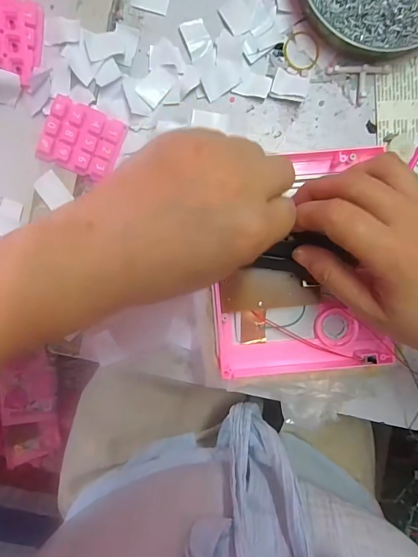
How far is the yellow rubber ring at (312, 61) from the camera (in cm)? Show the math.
Opposite edges: (301, 31), (301, 73)
Physical span: about 3.5 cm
Span in the image = 73 - 31 = 42 px
Focal length: about 370 px
Distance = focal length * physical span / span in the image = 370 * 3.5 / 42 = 30.8 cm
